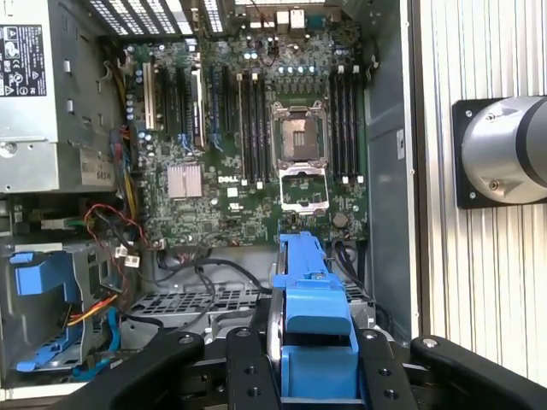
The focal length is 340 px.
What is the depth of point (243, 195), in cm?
46.4
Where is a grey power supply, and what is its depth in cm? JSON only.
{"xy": [33, 94], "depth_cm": 30.6}
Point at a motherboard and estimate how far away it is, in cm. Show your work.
Position in the image: (257, 127)
Edges: (136, 140), (364, 129)
Size in the image = √((364 − 136)² + (140 − 129)²) = 228 px
Real size ≈ 31.1 cm
Depth = focal length × real size ÷ size in the image = 340 × 31.1 ÷ 228 = 46.4 cm
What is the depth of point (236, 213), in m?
0.466
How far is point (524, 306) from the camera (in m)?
0.511
